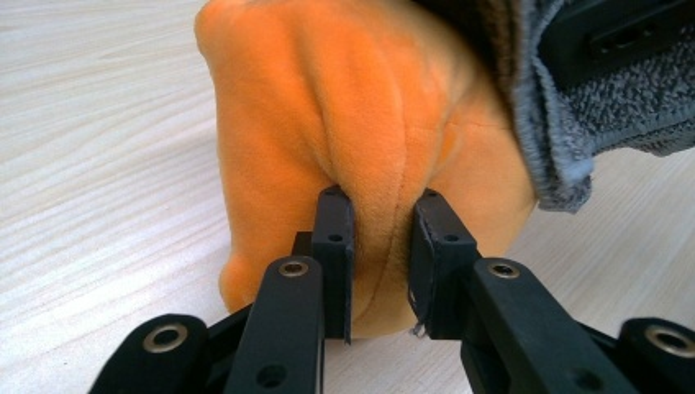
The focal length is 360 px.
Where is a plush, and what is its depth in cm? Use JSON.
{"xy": [363, 109], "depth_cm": 10.4}
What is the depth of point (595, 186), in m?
0.244
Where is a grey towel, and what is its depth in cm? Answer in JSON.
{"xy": [628, 110], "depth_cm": 11.5}
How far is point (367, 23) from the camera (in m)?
0.107
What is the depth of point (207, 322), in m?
0.153
